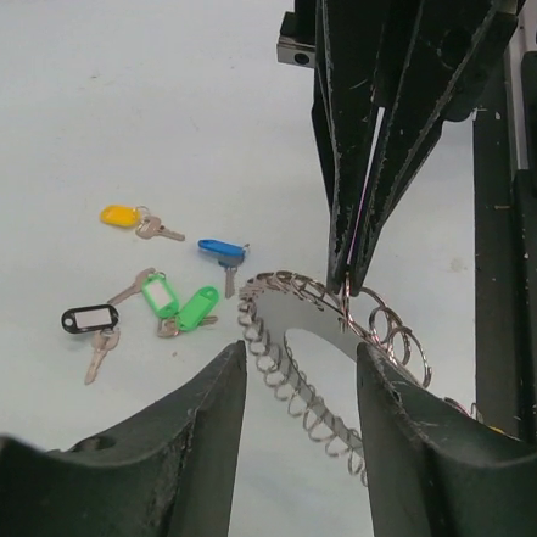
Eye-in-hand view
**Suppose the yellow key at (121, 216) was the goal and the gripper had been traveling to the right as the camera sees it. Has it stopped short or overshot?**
Overshot

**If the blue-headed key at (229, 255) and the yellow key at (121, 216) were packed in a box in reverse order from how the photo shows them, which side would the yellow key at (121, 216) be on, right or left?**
Right

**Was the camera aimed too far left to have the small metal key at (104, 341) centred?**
No

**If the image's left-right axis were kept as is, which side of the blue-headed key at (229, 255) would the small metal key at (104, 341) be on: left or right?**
Left

